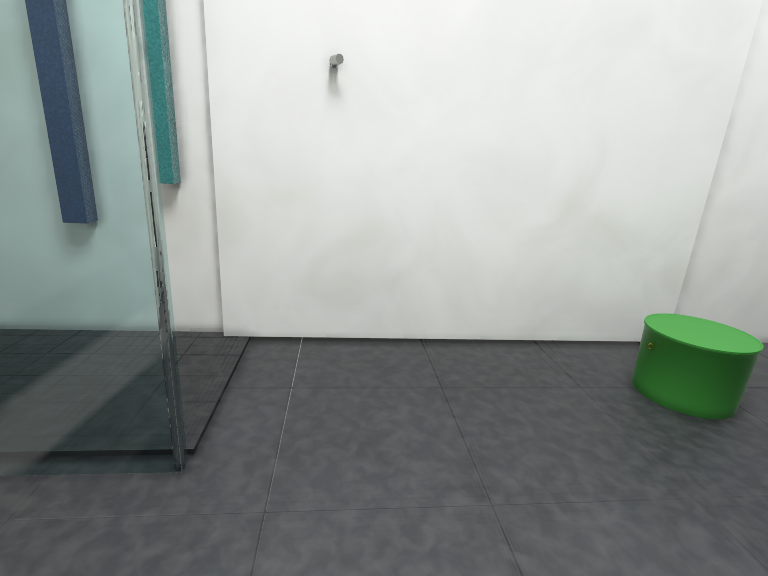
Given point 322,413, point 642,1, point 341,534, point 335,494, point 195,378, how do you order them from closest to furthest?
point 341,534 → point 335,494 → point 322,413 → point 195,378 → point 642,1

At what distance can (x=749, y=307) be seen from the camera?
191.4 cm

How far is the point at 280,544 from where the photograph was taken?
2.696 feet

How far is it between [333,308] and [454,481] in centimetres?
84.6

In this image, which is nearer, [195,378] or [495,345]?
[195,378]

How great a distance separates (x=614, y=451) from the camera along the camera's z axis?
3.781 ft

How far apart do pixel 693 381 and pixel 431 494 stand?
94.4 centimetres

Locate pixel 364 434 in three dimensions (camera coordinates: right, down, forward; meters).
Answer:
(-0.054, 0.404, 1.160)

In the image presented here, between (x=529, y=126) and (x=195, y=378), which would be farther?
(x=529, y=126)

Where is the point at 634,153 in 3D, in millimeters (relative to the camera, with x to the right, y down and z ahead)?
(951, -511, 1596)

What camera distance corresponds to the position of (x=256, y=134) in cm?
144.7

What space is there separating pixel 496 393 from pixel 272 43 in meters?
1.368

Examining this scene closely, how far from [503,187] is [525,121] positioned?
24.1 cm

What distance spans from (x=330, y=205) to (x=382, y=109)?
380 millimetres

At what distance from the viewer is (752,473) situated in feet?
3.607

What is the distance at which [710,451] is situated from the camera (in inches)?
46.34

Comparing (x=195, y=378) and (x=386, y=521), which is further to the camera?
(x=195, y=378)

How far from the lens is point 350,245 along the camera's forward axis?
1.597 meters

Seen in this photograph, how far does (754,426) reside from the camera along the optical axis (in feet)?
4.293

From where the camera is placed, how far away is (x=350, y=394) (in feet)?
4.423

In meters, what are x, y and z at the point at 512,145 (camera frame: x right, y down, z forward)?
(0.472, -0.523, 1.542)

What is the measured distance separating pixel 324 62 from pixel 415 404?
3.800 ft

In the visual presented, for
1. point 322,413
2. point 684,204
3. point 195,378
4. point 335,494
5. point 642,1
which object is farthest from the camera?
point 684,204
